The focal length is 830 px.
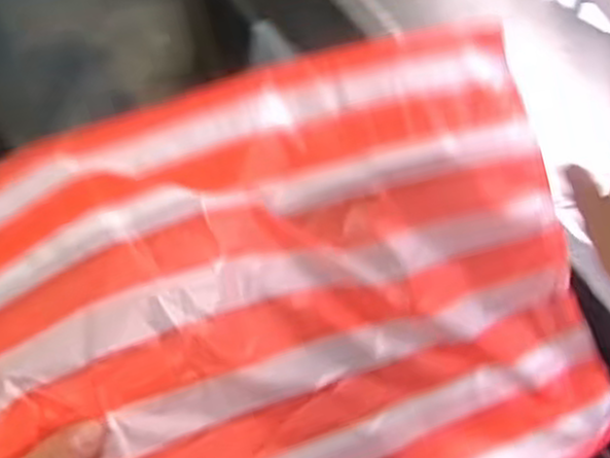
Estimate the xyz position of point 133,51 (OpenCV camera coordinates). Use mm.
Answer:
(-281, -302, 1495)

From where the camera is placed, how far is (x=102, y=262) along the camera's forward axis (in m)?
0.479

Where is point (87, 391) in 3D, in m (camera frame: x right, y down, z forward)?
(-0.103, 0.080, 0.434)

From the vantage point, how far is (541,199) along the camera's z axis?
1.909 ft

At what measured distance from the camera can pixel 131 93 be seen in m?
1.527

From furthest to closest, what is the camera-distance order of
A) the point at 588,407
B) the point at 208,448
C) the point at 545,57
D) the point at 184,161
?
the point at 545,57
the point at 588,407
the point at 184,161
the point at 208,448

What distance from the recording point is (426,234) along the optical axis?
56.1cm

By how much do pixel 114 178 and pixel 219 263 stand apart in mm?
87

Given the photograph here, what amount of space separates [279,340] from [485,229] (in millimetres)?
170

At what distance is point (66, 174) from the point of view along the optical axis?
0.533 metres

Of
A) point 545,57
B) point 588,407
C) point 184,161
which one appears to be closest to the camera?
point 184,161

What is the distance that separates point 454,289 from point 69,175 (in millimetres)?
255

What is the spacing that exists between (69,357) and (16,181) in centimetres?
13.8

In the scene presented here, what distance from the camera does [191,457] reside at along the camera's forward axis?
1.512ft

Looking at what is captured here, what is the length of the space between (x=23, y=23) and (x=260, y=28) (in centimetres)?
45.7

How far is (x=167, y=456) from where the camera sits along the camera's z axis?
0.447 metres

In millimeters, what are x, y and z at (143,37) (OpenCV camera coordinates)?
(-264, -326, 1488)

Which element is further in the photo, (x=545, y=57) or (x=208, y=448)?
(x=545, y=57)

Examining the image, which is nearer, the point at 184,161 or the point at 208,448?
the point at 208,448

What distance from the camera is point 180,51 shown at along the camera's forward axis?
1527mm

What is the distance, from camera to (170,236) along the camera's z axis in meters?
0.493

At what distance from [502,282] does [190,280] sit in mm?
230

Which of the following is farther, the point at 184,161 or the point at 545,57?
the point at 545,57
